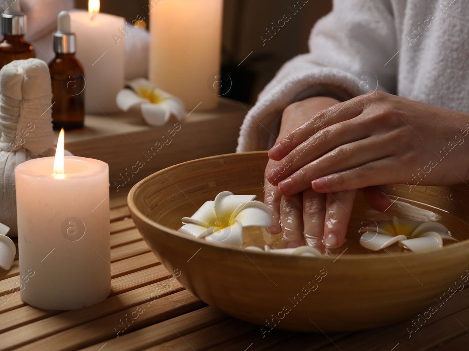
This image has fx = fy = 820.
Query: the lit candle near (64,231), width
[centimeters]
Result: 6.5 centimeters
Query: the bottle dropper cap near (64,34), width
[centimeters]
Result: 2.2 centimeters
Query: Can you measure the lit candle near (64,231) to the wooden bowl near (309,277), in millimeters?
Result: 189 millimeters
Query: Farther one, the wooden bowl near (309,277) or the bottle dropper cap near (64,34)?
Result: The bottle dropper cap
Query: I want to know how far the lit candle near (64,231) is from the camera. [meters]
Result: 0.591 meters
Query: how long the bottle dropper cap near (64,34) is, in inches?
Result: 1.7 inches
